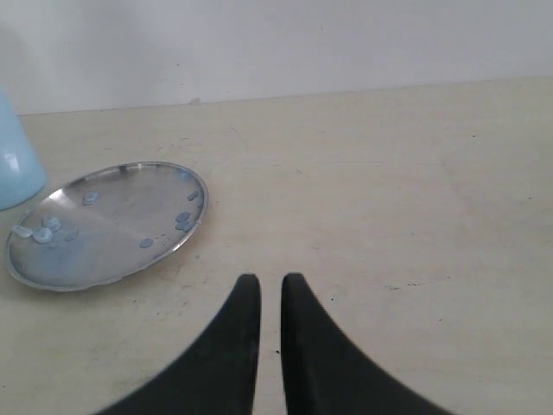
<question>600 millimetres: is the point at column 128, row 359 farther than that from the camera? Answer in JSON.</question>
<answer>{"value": false}</answer>
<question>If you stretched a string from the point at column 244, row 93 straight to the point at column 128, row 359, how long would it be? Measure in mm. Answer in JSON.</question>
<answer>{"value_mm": 465}</answer>
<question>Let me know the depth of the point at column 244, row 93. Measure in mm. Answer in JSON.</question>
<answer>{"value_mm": 683}</answer>
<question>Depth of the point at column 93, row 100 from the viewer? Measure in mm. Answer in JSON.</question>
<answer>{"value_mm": 715}</answer>
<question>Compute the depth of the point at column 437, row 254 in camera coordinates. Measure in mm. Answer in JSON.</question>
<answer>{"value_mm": 363}</answer>
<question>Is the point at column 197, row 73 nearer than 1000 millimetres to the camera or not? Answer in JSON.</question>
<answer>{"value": true}</answer>
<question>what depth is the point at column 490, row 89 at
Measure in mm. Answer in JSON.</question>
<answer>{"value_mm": 614}</answer>
